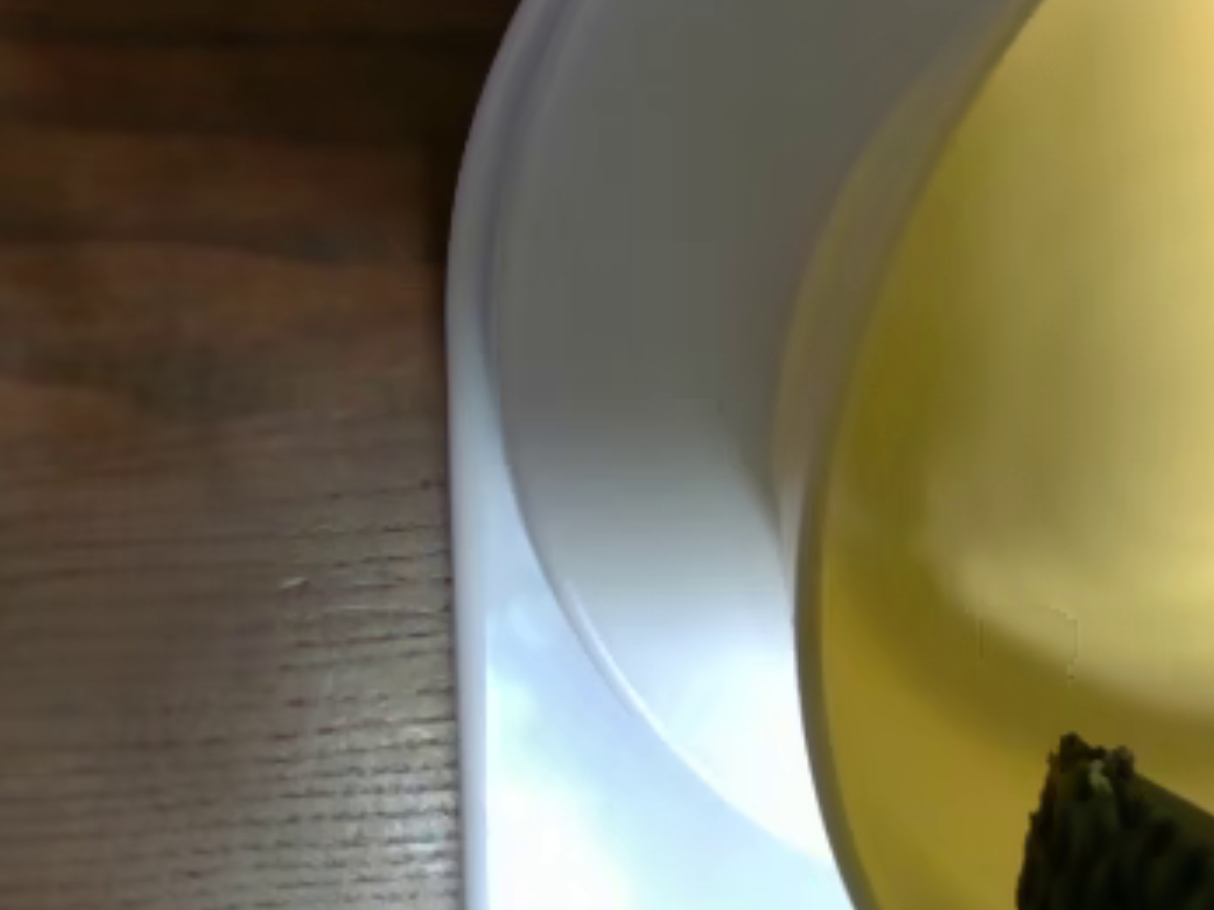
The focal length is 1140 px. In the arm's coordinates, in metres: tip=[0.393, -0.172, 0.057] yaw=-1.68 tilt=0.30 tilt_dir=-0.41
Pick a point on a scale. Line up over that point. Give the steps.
Scale: at (610, 565)
Spot straight below the gripper: (469, 650)
Gap right in the image: about 0.014 m
Gap up in the image: about 0.015 m
Image right, in the arm's axes = (cos(yaw), sin(yaw)) = (cos(-1.68), sin(-1.68)) = (-0.109, -0.994)
Image up, in the arm's axes = (-sin(yaw), cos(yaw)) = (0.994, -0.109)
Move = gap right * image right + gap up * image up = 0.014 * (-0.109, -0.994) + 0.015 * (0.994, -0.109) = (0.013, -0.016) m
Goal = tip + move = (0.393, -0.172) + (0.013, -0.016) = (0.406, -0.188) m
Length of the move = sqrt(0.013^2 + (-0.016)^2) = 0.021 m
Lined up before the move (within 0.02 m)? 0.021 >= 0.02, so no
